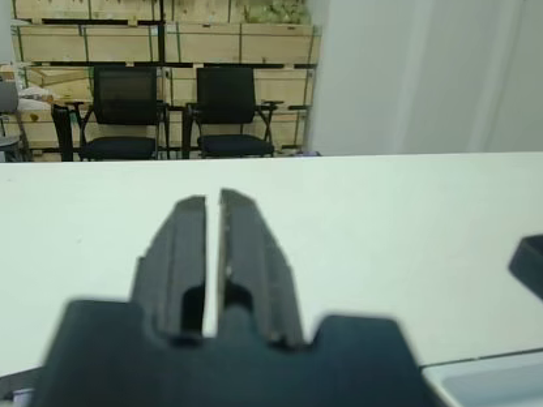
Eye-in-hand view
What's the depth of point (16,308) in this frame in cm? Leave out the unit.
25
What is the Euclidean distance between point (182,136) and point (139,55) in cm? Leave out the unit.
65
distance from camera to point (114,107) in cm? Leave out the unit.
264
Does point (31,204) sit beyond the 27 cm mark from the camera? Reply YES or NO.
YES
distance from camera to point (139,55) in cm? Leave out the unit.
276
